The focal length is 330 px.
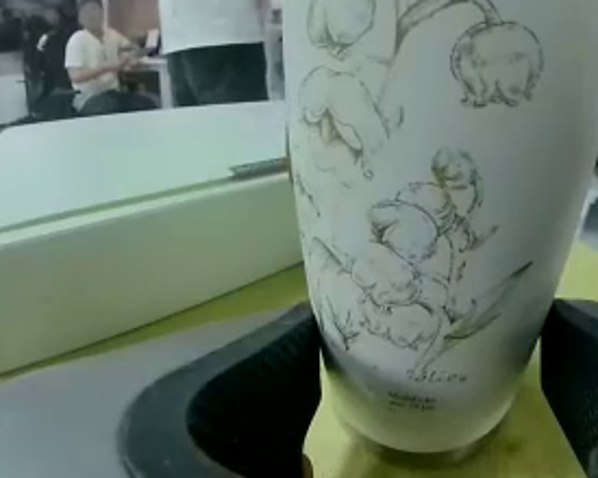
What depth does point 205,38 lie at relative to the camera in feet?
2.887

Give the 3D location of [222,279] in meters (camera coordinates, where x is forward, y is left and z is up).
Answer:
(0.200, 0.043, -0.023)

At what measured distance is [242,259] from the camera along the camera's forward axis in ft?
0.658

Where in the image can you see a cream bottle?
(449, 27)

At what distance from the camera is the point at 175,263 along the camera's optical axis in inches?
6.97

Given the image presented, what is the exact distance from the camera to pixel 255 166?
0.190m

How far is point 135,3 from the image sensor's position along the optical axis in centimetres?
345.2

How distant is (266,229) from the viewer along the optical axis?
19.9cm

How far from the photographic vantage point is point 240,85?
983 millimetres

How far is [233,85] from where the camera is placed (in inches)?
38.42

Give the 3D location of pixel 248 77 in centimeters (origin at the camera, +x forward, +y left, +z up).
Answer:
(98.2, 18.1, 48.9)
